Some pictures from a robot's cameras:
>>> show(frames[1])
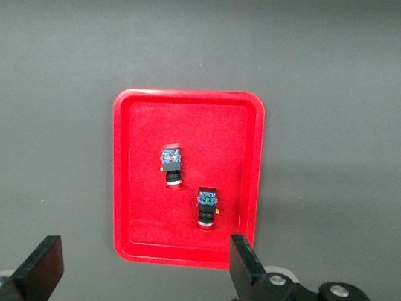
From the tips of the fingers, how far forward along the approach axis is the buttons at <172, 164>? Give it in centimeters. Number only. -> 36.0
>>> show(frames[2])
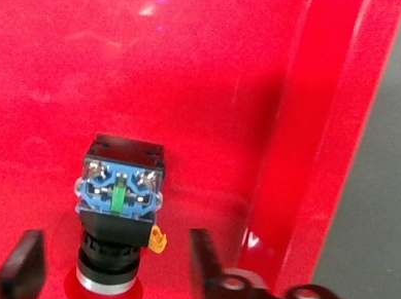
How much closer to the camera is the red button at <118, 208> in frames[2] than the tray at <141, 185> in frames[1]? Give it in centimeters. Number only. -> 40.6
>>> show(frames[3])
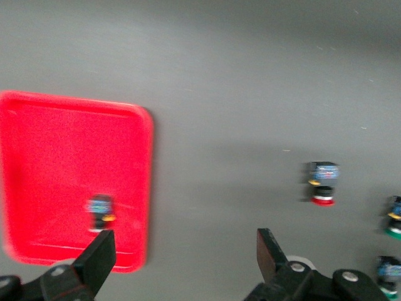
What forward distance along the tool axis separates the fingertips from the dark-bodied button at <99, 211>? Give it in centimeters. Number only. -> 27.5
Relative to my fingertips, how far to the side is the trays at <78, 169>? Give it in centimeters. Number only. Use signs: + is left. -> 22.6
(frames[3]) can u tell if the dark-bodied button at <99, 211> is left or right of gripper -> left
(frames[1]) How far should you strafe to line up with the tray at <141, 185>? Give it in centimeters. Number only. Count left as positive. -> 3.6
